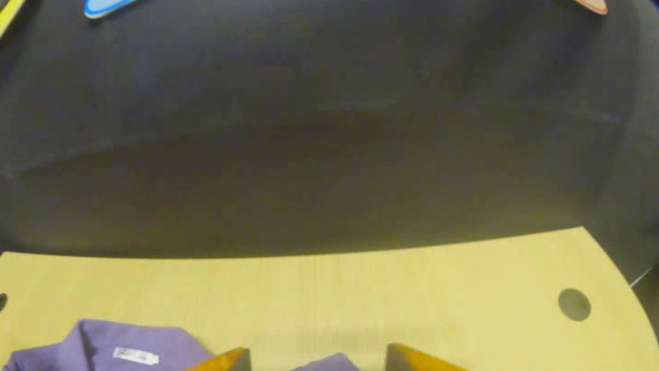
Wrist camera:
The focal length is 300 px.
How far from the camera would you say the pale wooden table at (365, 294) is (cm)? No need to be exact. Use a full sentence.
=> The z-distance from the camera to the pale wooden table at (365, 294) is 27 cm.
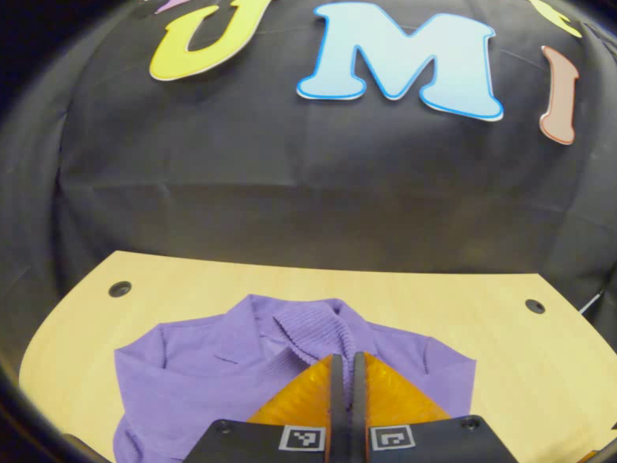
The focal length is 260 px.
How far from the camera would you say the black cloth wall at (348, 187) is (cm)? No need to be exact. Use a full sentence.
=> The z-distance from the camera to the black cloth wall at (348, 187) is 46 cm.
